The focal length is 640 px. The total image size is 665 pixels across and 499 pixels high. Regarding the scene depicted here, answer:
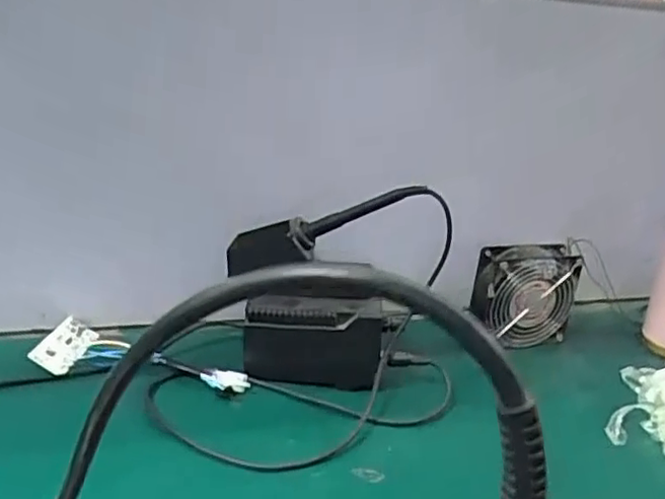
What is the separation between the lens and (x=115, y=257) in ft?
2.229

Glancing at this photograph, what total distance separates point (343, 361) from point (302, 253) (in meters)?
0.122

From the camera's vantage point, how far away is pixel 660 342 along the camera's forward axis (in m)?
0.775

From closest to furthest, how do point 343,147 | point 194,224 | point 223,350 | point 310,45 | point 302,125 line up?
point 310,45, point 302,125, point 343,147, point 194,224, point 223,350

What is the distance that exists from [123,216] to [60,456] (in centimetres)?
22.3

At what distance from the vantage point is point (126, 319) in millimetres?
754

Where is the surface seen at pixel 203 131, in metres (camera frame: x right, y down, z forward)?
(-0.096, -0.088, 0.479)

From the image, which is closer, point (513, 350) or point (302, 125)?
point (302, 125)

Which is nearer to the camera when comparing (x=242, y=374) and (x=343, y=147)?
(x=343, y=147)

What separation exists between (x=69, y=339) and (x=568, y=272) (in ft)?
1.861

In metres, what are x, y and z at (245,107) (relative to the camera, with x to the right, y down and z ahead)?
(-0.058, -0.095, 0.430)

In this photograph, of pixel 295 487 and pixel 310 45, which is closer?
pixel 310 45

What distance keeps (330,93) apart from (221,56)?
86 mm

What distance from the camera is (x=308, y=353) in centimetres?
65.8

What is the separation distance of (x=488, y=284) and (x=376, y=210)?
177 mm

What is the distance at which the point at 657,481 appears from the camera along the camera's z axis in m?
0.596

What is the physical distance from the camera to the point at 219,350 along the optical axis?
0.722 meters

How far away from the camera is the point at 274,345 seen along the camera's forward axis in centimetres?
65.7

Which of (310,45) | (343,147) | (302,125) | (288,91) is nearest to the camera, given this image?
(310,45)

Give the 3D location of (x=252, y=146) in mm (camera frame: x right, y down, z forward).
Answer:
(-62, -80, 499)

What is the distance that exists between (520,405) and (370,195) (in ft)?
1.618

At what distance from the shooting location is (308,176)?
0.564 meters

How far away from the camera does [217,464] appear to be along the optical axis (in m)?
0.547
